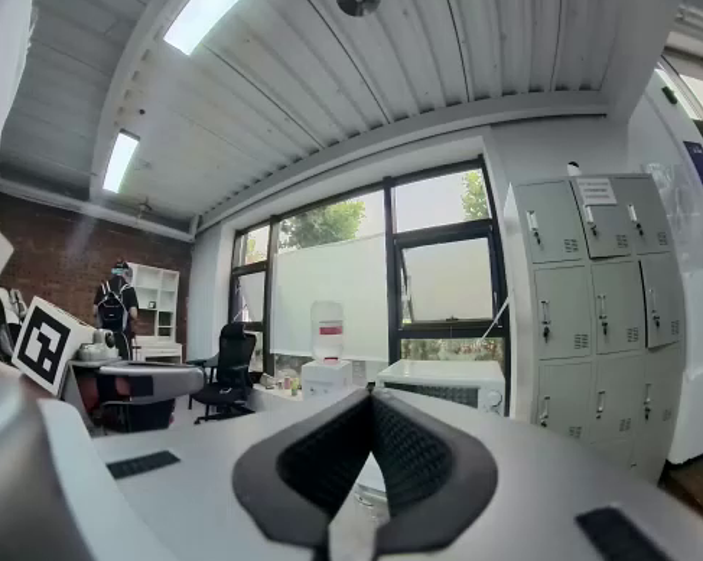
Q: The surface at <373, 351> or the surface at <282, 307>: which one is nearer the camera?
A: The surface at <373, 351>
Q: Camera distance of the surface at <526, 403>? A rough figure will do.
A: 3 feet
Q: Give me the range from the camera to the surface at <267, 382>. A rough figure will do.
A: 8 feet
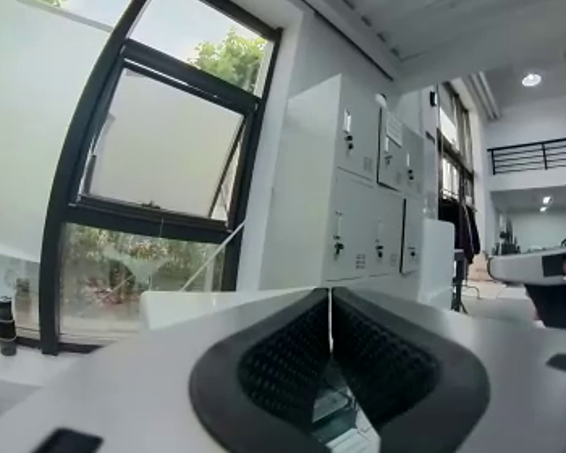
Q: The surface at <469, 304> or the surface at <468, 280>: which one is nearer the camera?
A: The surface at <469, 304>
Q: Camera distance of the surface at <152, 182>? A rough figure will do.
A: 4 feet
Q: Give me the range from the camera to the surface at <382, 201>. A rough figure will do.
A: 4 feet
